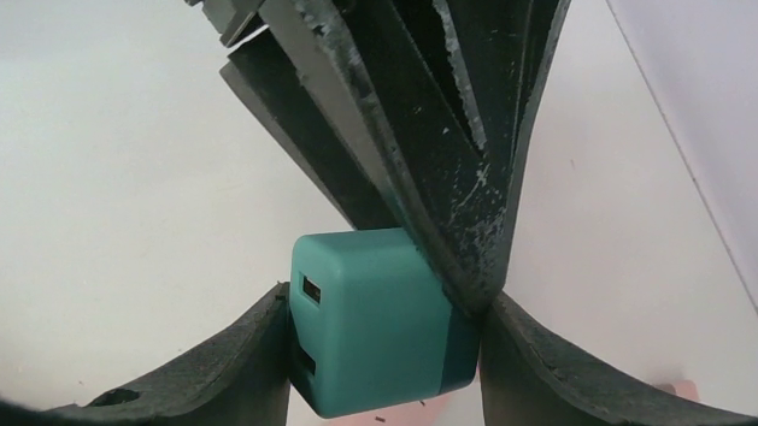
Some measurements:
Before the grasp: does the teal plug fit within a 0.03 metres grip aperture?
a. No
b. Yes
a.
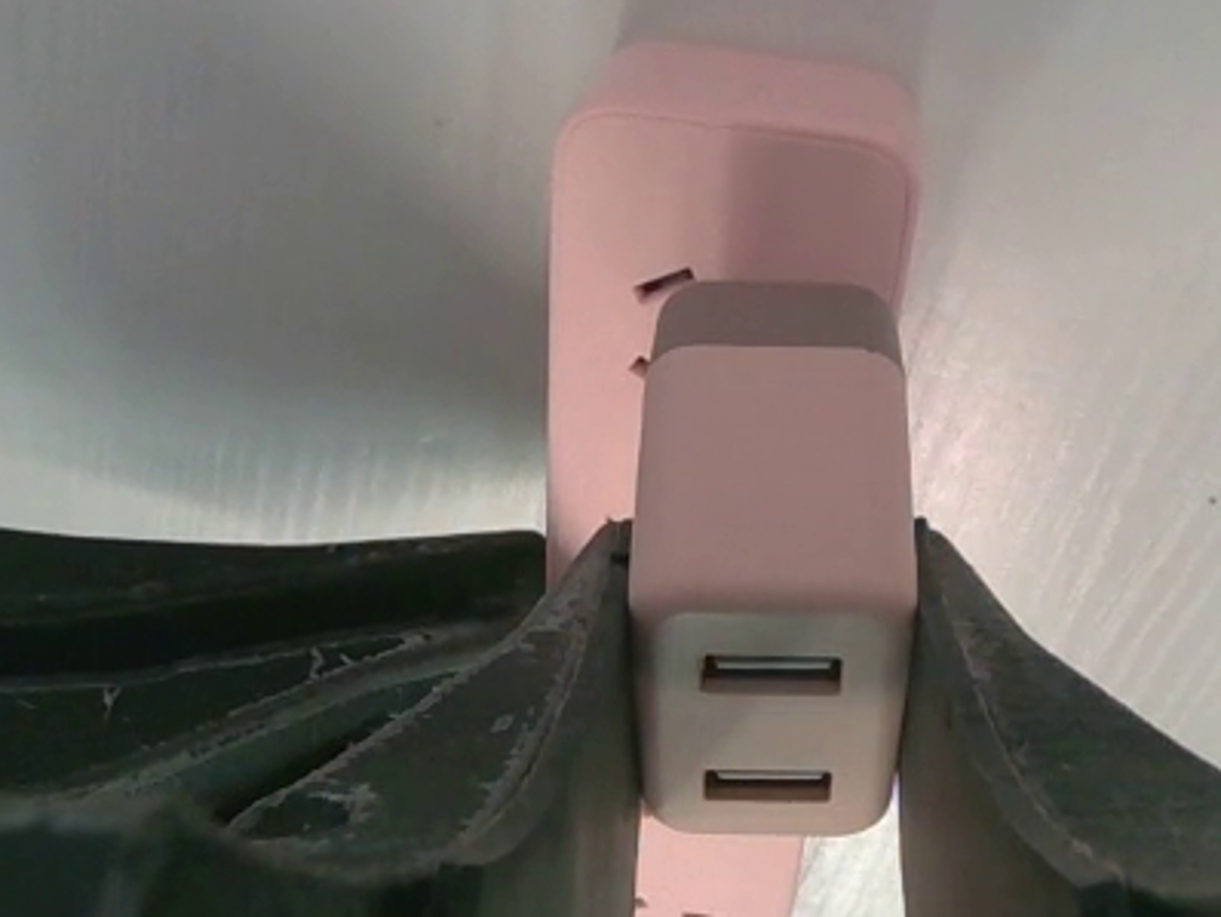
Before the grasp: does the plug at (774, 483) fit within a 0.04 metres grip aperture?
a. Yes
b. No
a.
